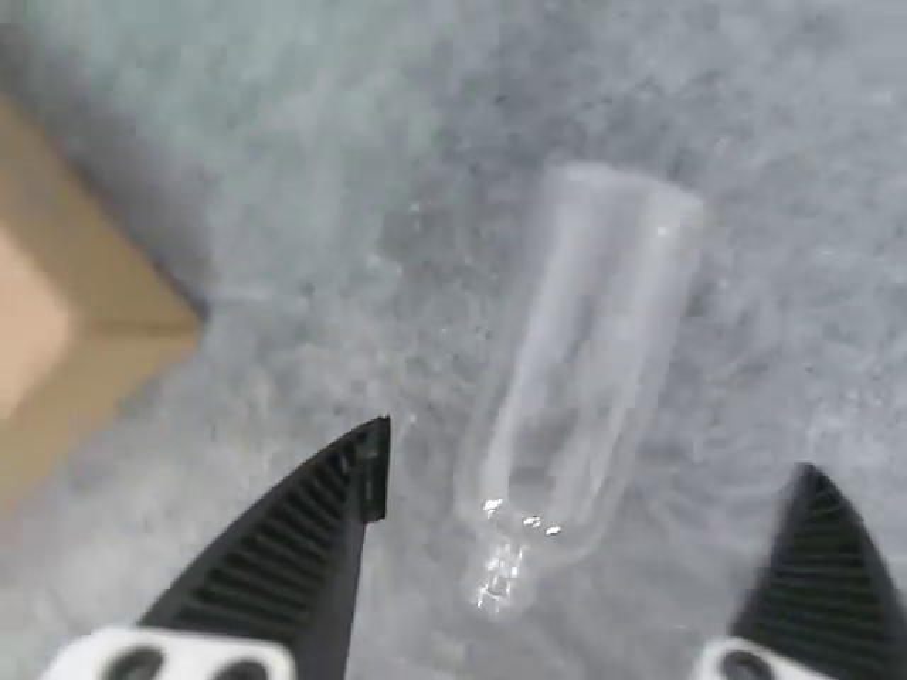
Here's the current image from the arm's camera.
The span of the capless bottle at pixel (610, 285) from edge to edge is 5cm.
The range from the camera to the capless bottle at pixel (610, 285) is 18cm.
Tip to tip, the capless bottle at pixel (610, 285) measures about 13cm.
